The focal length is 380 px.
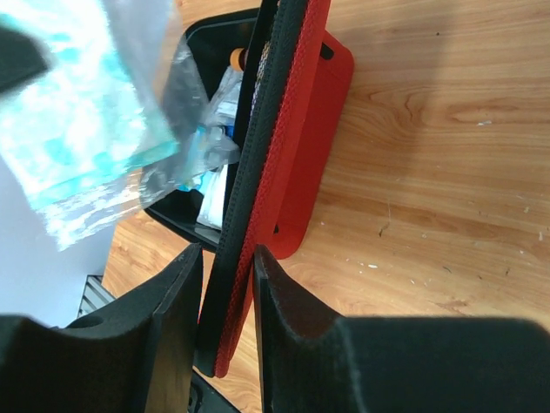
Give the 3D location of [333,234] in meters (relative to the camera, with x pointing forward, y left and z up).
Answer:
(0.389, -0.059, -0.029)

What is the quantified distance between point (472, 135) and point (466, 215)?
0.07 metres

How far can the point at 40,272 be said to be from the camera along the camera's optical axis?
66.6cm

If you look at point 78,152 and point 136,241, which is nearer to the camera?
point 78,152

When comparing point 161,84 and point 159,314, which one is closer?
point 159,314

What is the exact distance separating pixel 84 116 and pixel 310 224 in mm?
303

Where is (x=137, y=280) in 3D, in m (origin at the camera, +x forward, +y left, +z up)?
(0.620, 0.236, -0.127)

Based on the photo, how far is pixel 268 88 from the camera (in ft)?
0.38

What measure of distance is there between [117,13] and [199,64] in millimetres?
397

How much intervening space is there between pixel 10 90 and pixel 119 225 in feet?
1.99

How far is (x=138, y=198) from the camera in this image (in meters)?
0.15

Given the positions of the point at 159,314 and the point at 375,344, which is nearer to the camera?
the point at 375,344

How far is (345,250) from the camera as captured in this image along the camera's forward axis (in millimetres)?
378

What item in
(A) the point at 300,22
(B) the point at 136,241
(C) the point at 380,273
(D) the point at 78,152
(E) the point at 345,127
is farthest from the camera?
(B) the point at 136,241

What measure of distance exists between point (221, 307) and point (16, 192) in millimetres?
653

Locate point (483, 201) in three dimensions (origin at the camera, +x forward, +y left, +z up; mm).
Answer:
(308, -163, 4)

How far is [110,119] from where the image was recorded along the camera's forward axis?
135mm

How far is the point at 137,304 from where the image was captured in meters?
0.08

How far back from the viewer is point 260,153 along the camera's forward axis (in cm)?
11.7

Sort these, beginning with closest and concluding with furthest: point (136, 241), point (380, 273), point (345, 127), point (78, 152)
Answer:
1. point (78, 152)
2. point (380, 273)
3. point (345, 127)
4. point (136, 241)

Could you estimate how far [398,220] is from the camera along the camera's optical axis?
0.35 meters

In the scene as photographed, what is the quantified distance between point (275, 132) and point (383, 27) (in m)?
0.33

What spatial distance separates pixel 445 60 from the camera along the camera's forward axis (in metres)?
0.34
